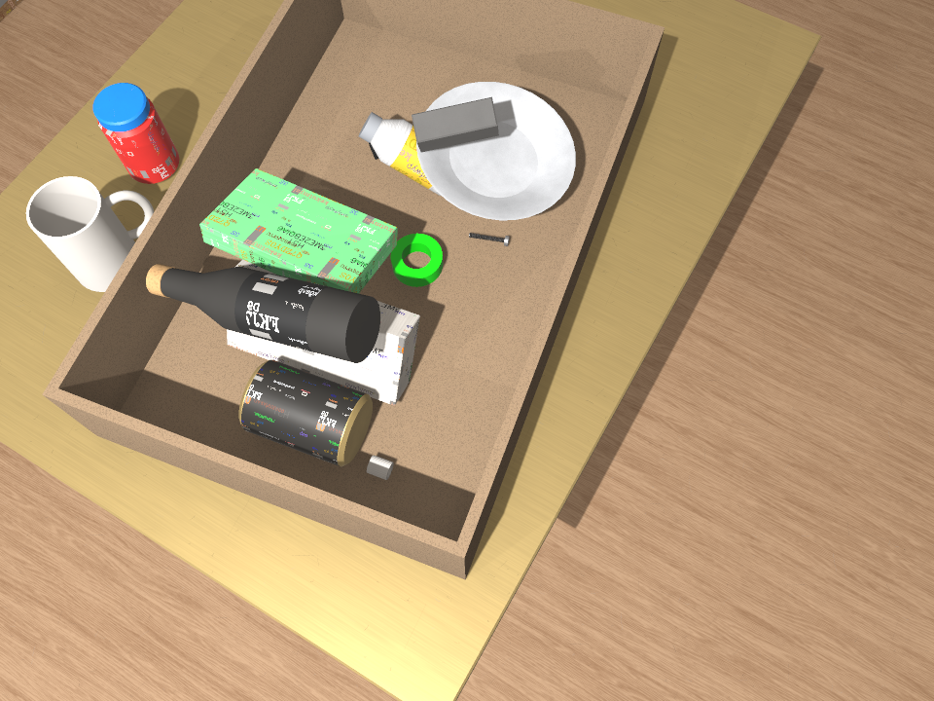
In this image, the depth of the jar @ (136, 132) is roughly 903mm.
As the crow flies, the bottle @ (277, 309) to the spot at (289, 326) is 19mm.
distance from the mug @ (95, 240) to the cap @ (379, 467) is roughly 364mm
Along the camera's viewing axis, the cap @ (379, 467) is 830mm out.
Straight-line distance, the spot at (251, 572) to the jar @ (136, 132): 472mm.
Of the bottle @ (277, 309) and the spot at (508, 2), the camera is farther from the spot at (508, 2).
In this photo, of the mug @ (95, 240) and the spot at (289, 326), the one closer to the camera is the spot at (289, 326).
